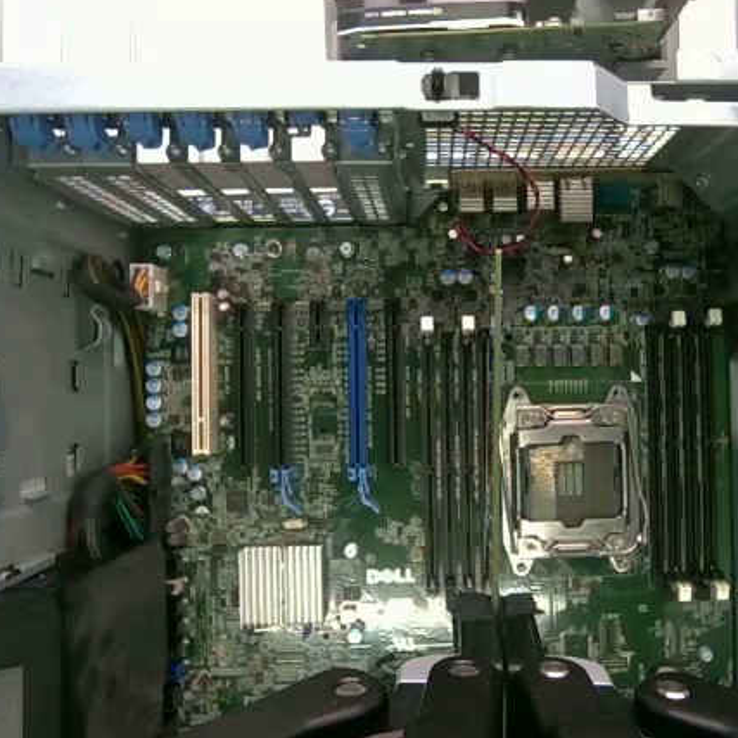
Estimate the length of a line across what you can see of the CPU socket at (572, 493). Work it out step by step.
Actual size: about 8.3 cm
Edge pixels: (570, 405), (574, 557)
Size in the image = sqrt((574 - 570)^2 + (557 - 405)^2) = 152 px
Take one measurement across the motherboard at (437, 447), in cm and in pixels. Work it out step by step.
Actual size: about 30.5 cm
Edge pixels: (174, 469), (728, 424)
Size in the image = sqrt((728 - 174)^2 + (469 - 424)^2) = 556 px
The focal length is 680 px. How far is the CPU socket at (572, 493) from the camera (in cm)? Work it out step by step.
Distance = focal length * actual size / size in the image = 680 * 8.3 / 152 = 37.1 cm
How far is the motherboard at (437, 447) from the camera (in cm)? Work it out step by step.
Distance = focal length * actual size / size in the image = 680 * 30.5 / 556 = 37.3 cm
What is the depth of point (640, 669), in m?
0.375
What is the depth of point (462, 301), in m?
0.377
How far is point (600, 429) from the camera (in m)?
0.373
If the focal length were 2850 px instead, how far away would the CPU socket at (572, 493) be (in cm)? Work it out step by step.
Distance = focal length * actual size / size in the image = 2850 * 8.3 / 152 = 155.6 cm
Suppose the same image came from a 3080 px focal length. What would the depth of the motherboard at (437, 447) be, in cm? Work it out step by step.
Distance = focal length * actual size / size in the image = 3080 * 30.5 / 556 = 169.0 cm
